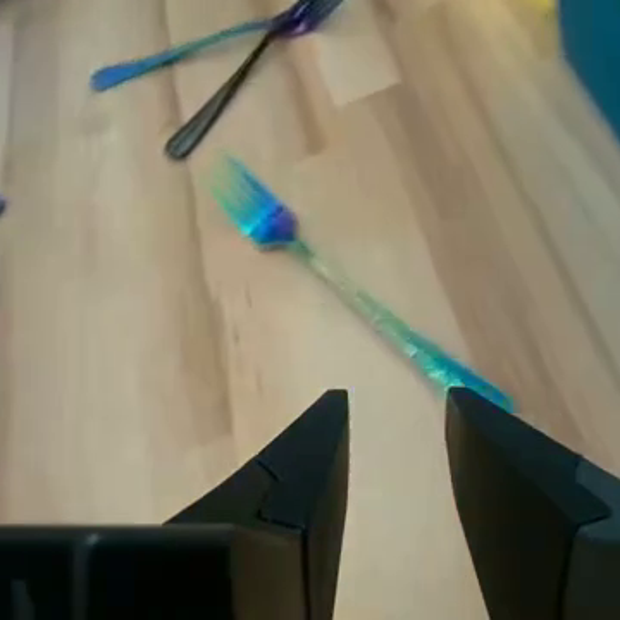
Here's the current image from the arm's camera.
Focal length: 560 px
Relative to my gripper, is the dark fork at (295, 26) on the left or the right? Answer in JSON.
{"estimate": "left"}

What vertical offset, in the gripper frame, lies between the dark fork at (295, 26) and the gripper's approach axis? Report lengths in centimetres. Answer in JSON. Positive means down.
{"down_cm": -10.3}

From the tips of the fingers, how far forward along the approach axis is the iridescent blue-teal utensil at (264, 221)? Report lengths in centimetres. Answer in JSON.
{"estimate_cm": 19.2}

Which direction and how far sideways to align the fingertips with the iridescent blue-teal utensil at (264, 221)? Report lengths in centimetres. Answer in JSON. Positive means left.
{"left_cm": 5.6}

